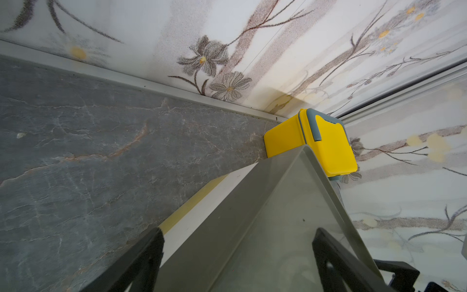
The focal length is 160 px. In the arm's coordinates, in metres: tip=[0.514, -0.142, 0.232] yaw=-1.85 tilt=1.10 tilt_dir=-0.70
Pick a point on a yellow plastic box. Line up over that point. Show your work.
Yellow plastic box: at (310, 128)
Going straight down, the gripper lands at: (147, 235)
Gap right in the image ~ 0.256 m
Gap up in the image ~ 0.200 m
Image right, in the arm's axes = (cos(yaw), sin(yaw)) = (cos(-1.85), sin(-1.85)) = (-0.276, -0.961)
Image up, in the arm's axes = (-sin(yaw), cos(yaw)) = (0.961, -0.276)
Move = gap right * image right + gap up * image up = 0.256 * (-0.276, -0.961) + 0.200 * (0.961, -0.276) = (0.122, -0.301) m
New position = tip + move = (0.514, -0.142) + (0.122, -0.301) = (0.636, -0.443) m
Length of the move = sqrt(0.122**2 + (-0.301)**2) = 0.325 m
Lined up before the move (within 0.02 m)? 0.325 >= 0.02, so no
